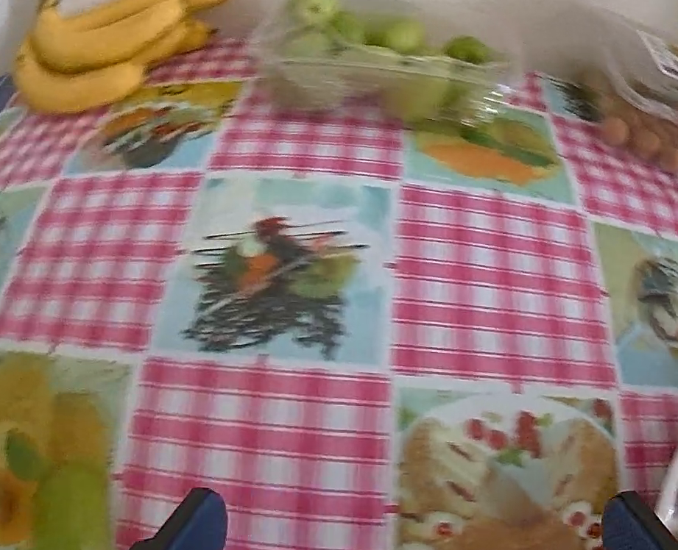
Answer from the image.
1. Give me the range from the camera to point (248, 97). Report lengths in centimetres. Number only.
33.0
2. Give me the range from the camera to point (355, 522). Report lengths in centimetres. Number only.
16.7
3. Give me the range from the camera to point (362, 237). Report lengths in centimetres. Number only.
24.9
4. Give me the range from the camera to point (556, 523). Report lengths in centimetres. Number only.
16.3
